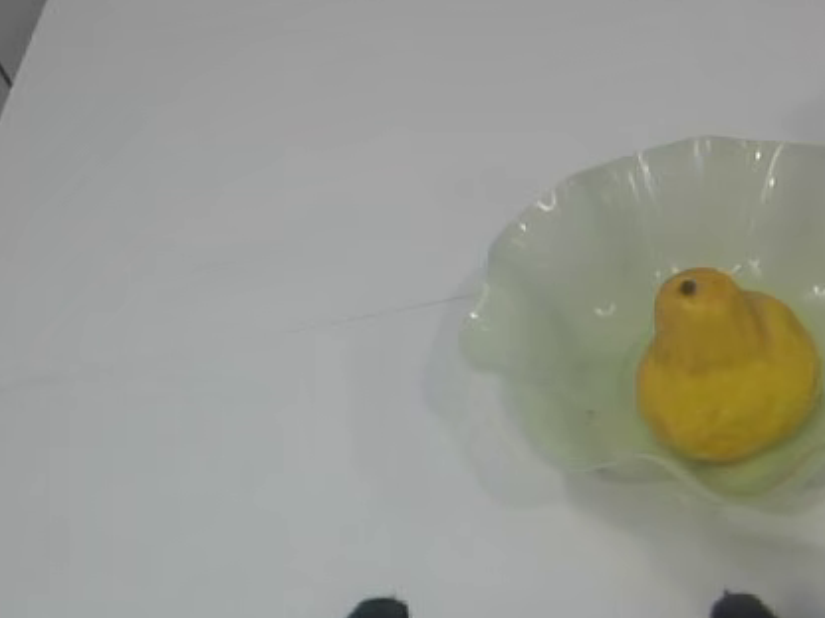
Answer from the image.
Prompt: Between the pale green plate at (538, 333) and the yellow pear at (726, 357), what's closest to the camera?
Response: The yellow pear.

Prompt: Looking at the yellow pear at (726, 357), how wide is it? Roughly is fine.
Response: 3 inches.

